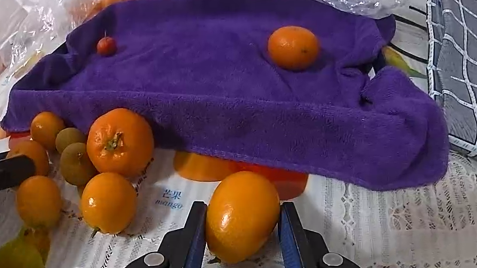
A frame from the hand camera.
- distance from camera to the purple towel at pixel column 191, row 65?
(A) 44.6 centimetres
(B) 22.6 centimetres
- B
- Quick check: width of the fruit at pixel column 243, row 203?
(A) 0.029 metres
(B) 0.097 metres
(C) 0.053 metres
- A
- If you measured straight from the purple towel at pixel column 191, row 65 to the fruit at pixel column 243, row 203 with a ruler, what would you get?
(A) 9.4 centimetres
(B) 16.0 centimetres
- B
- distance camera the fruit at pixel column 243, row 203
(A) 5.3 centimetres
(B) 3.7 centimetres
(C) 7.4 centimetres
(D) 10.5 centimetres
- D
